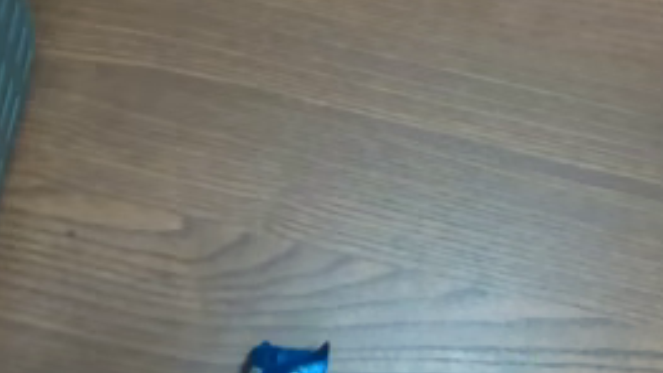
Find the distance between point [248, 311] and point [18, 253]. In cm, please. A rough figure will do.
14 centimeters
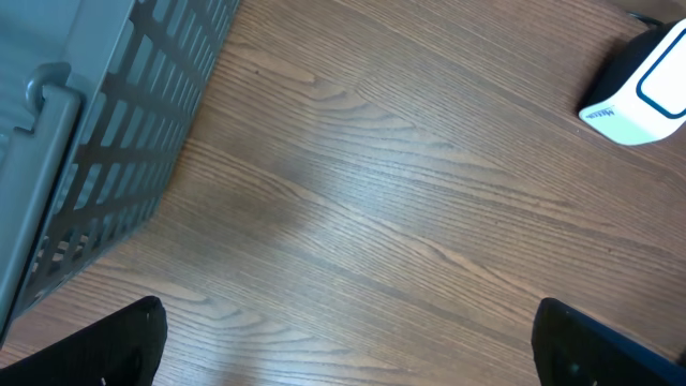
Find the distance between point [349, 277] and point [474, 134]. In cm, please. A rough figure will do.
23 centimeters
